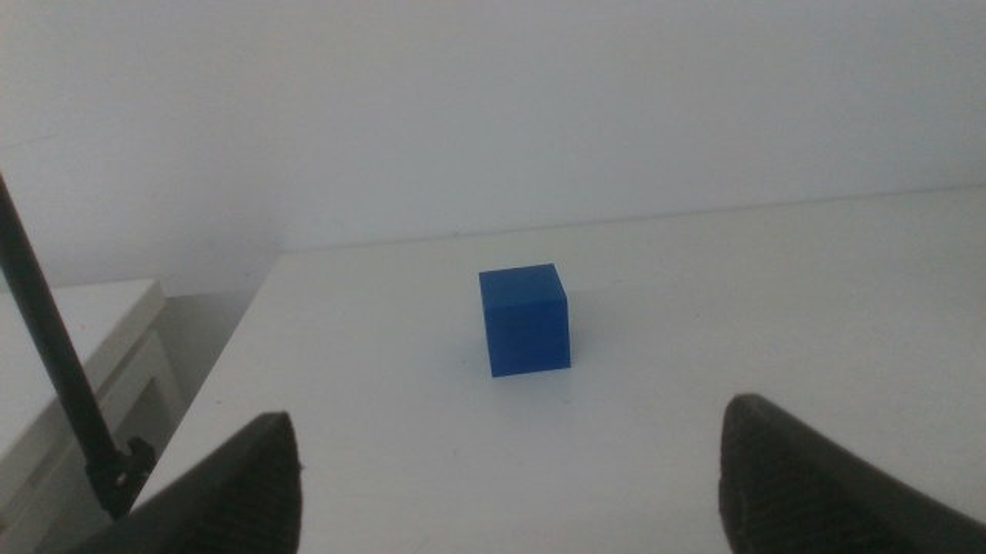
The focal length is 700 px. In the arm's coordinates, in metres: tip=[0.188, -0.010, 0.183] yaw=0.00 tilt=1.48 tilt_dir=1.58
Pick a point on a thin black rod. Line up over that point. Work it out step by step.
Thin black rod: at (22, 270)
Where the gripper would land: below the picture
Error right in the picture ≈ -0.265 m
Error up in the picture ≈ 0.252 m
Picture right, in the arm's axes = (cos(yaw), sin(yaw)) = (cos(0.00), sin(0.00)) = (1.000, 0.000)
Picture up, in the arm's axes = (-sin(yaw), cos(yaw)) = (0.000, 1.000)
Move = error right × picture right + error up × picture up = -0.265 × (1.000, 0.000) + 0.252 × (0.000, 1.000) = (-0.265, 0.252) m
Goal = tip + move = (0.188, -0.010) + (-0.265, 0.252) = (-0.077, 0.242) m
Distance to move = √((-0.265)² + 0.252²) = 0.366 m
Already lined up (within 0.02 m)? 0.366 ≥ 0.02, so no
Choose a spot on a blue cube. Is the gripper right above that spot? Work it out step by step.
Blue cube: at (526, 302)
Where the gripper would land: below the picture
Error right in the picture ≈ 0.008 m
Error up in the picture ≈ 0.271 m
Picture right, in the arm's axes = (cos(yaw), sin(yaw)) = (cos(0.00), sin(0.00)) = (1.000, 0.000)
Picture up, in the arm's axes = (-sin(yaw), cos(yaw)) = (0.000, 1.000)
Move = error right × picture right + error up × picture up = 0.008 × (1.000, 0.000) + 0.271 × (0.000, 1.000) = (0.008, 0.271) m
Goal = tip + move = (0.188, -0.010) + (0.008, 0.271) = (0.196, 0.261) m
Distance to move = √(0.008² + 0.271²) = 0.271 m
Lined up (within 0.02 m)? 0.271 ≥ 0.02, so no
